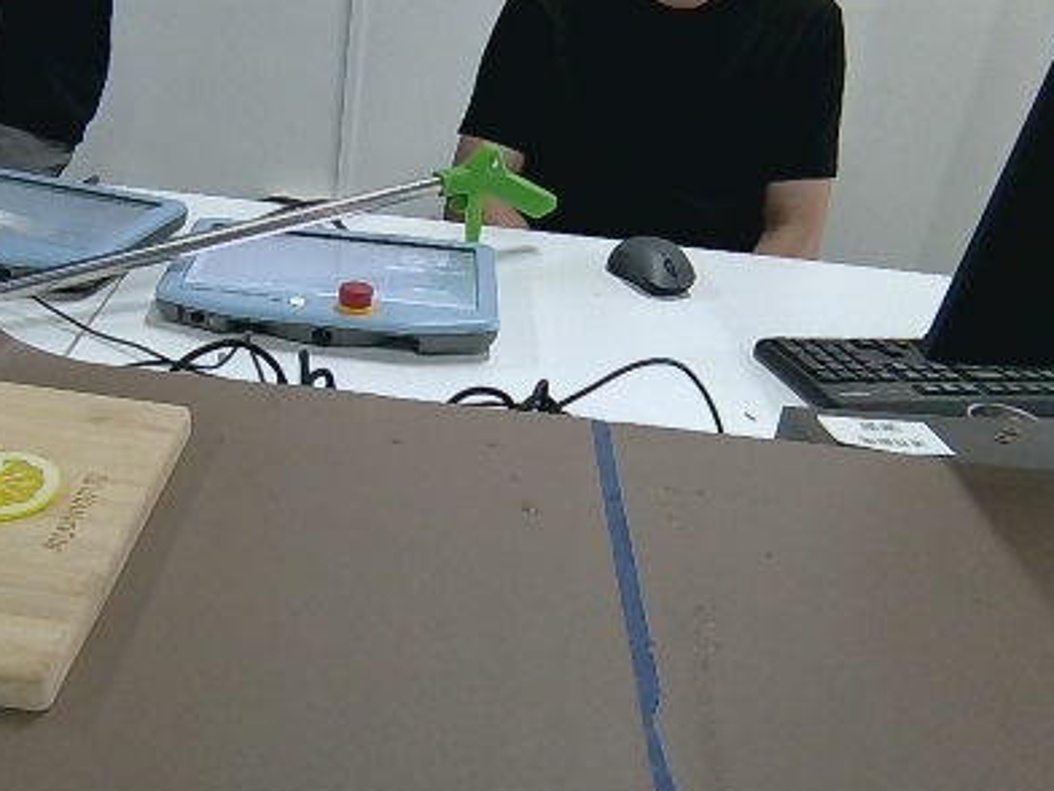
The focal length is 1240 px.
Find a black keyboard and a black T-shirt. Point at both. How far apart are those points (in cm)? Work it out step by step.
Black keyboard: at (834, 372), depth: about 106.8 cm
Black T-shirt: at (654, 114), depth: about 160.3 cm
Gap across the image: about 37.3 cm
Depth gap = 160.3 - 106.8 = 53.5 cm
Total distance = sqrt(gap across the image^2 + depth gap^2) = sqrt(37.3^2 + 53.5^2) = 65.2 cm
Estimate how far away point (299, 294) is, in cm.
107.8
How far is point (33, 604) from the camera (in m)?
0.506
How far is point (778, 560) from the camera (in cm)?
62.5
